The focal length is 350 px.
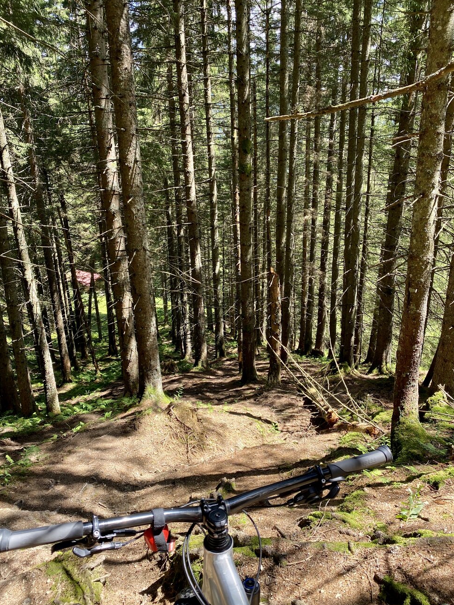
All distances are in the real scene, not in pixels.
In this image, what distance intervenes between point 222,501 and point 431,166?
203 inches

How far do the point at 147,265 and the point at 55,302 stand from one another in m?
10.1

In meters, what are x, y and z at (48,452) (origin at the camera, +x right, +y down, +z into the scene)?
(-3.73, 3.13, 7.33)

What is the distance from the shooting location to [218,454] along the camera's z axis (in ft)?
24.5

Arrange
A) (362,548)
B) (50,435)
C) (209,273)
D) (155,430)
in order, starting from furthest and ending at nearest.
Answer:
(209,273), (50,435), (155,430), (362,548)

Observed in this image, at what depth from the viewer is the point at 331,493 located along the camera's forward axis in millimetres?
1859

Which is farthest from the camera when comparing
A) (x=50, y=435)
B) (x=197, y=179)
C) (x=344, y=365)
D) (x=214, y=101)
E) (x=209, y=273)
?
(x=209, y=273)

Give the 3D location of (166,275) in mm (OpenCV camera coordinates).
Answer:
(-3667, -1655, 21331)

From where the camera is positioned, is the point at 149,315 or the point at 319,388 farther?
the point at 319,388

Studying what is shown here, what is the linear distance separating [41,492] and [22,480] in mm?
598

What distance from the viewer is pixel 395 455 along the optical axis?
5.33 m

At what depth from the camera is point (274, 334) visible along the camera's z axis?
36.8 feet

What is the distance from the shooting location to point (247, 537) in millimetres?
3584

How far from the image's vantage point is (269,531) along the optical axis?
13.2 feet

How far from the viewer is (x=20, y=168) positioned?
595 inches

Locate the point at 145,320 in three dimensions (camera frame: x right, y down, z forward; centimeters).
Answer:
(-180, 40, 773)

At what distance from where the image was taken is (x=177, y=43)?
1178 cm

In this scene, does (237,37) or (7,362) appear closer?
(237,37)

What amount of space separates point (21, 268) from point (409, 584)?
1183 centimetres

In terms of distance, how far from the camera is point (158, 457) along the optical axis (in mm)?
7079

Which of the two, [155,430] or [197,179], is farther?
[197,179]

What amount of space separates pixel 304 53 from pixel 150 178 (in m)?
8.41

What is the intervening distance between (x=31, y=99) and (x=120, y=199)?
4265mm
